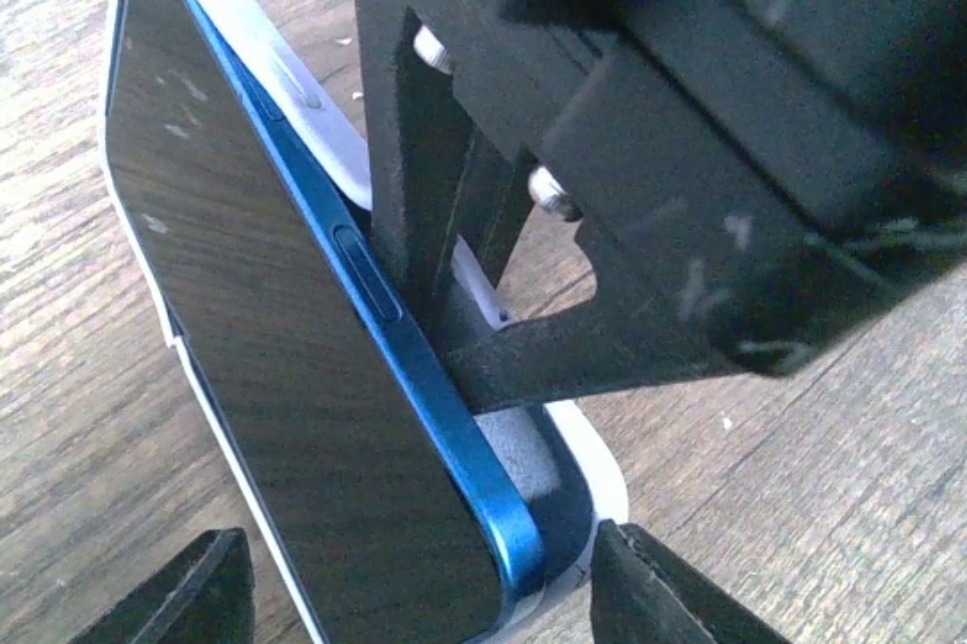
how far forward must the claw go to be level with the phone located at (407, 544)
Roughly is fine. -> 1 cm
